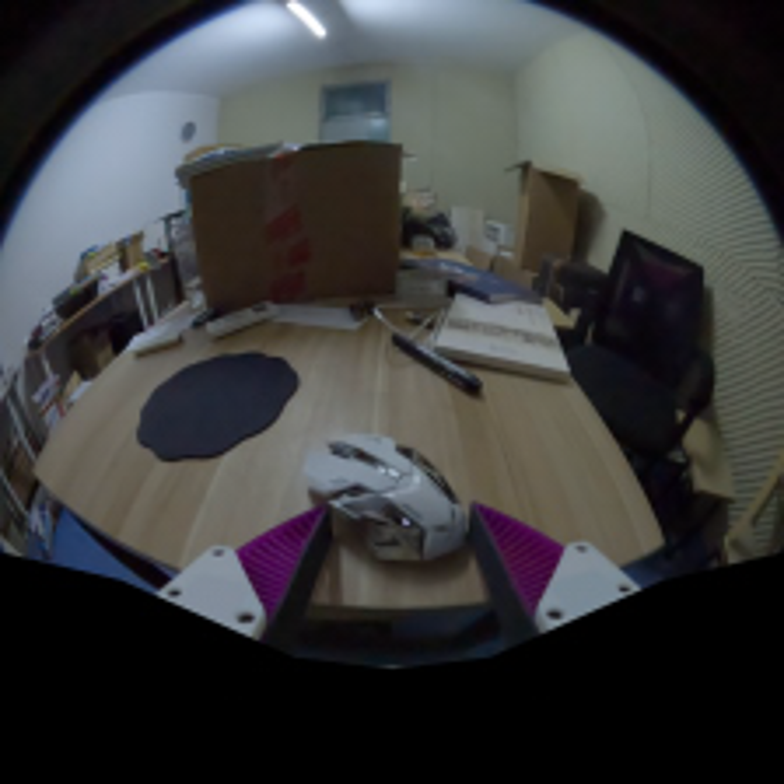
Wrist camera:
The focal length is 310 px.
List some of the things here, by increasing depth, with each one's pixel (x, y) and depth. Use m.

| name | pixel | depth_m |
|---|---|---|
| white computer mouse | [404, 509] | 0.165 |
| black mouse pad | [208, 407] | 0.299 |
| black pen | [463, 379] | 0.322 |
| white book | [523, 337] | 0.402 |
| brown cardboard box | [320, 218] | 0.481 |
| white power strip | [260, 313] | 0.486 |
| white book | [285, 313] | 0.518 |
| white book | [173, 323] | 0.540 |
| dark blue book | [463, 278] | 0.598 |
| brown cardboard box | [547, 201] | 1.542 |
| brown cardboard box | [502, 267] | 2.220 |
| brown cardboard box | [477, 257] | 2.507 |

